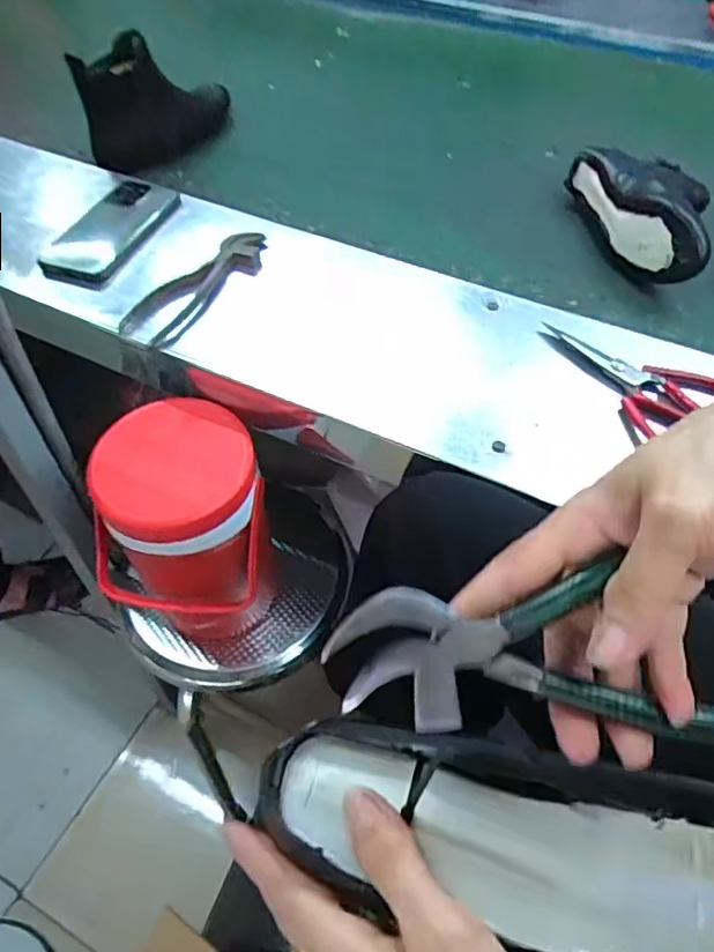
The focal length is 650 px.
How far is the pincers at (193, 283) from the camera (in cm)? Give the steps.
Edges: (126, 338), (252, 233)
Physical span ≈ 16.7 cm
Apparent span = √((252 - 126)² + (338 - 233)²) = 164 px
Distance from the camera = focal length × physical span / apparent span = 650 × 16.7 / 164 = 66.2 cm
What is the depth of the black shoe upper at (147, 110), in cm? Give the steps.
Edges: (88, 134), (228, 92)
Physical span ≈ 19.6 cm
Apparent span = √((228 - 88)² + (134 - 92)²) = 146 px
Distance from the camera = focal length × physical span / apparent span = 650 × 19.6 / 146 = 87.3 cm
